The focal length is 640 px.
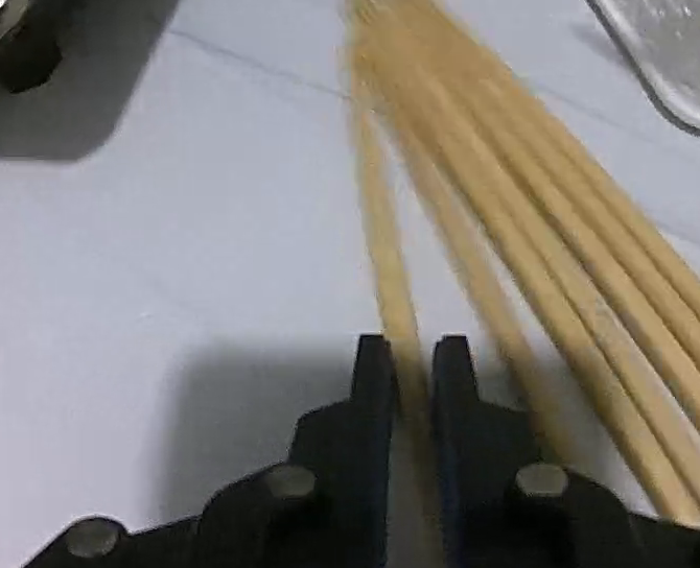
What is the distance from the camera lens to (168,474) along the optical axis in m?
0.127

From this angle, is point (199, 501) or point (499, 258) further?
point (499, 258)

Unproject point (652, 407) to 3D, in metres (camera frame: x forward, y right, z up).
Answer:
(0.124, 0.063, -0.028)

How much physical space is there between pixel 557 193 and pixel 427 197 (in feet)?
0.108

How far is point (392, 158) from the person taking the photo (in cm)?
16.7

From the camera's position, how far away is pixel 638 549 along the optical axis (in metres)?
0.066

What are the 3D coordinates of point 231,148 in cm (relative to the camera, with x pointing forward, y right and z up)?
(17.1, -3.3, 3.6)

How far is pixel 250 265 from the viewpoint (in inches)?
5.98

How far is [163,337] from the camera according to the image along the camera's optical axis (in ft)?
0.470

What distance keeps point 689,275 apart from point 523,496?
0.298 feet

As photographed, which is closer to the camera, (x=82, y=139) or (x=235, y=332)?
(x=235, y=332)

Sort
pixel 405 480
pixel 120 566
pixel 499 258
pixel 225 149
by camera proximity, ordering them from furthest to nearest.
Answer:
pixel 225 149 → pixel 499 258 → pixel 405 480 → pixel 120 566

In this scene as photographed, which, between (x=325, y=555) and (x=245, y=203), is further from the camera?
(x=245, y=203)

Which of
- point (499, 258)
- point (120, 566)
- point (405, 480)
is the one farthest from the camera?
point (499, 258)

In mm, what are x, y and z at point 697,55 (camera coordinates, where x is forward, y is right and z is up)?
(151, 96, 61)

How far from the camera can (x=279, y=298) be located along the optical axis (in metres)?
0.147

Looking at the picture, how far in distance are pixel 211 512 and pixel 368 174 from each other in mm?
107

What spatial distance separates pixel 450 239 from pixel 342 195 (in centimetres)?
3.0

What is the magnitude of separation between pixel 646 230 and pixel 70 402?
0.144 m

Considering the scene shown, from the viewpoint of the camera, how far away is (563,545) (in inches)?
2.78

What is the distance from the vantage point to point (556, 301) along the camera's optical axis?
0.459ft

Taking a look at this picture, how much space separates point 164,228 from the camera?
159 mm

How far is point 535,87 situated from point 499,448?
12.5cm
